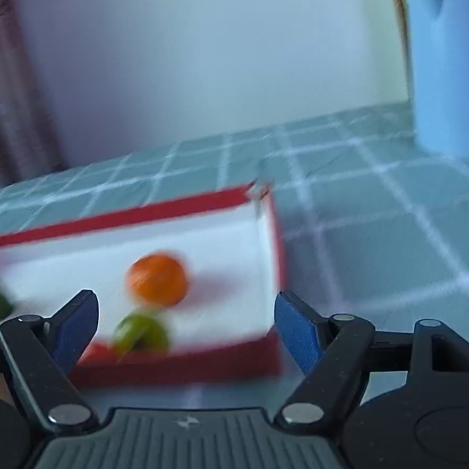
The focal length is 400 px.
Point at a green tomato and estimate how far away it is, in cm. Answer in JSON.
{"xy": [139, 331], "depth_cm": 21.7}
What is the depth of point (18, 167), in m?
1.339
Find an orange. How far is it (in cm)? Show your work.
Pixel: (157, 281)
Edge pixels: (148, 255), (165, 306)
Size in the image = √((165 − 148)² + (306 − 255)²) = 54 px
True size ≈ 3.9 cm
Depth = focal length × true size / size in the image = 400 × 3.9 / 54 = 28.9 cm
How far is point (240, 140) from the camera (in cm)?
62.6
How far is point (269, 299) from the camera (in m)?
0.257
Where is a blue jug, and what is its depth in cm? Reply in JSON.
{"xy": [467, 92], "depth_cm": 33.8}
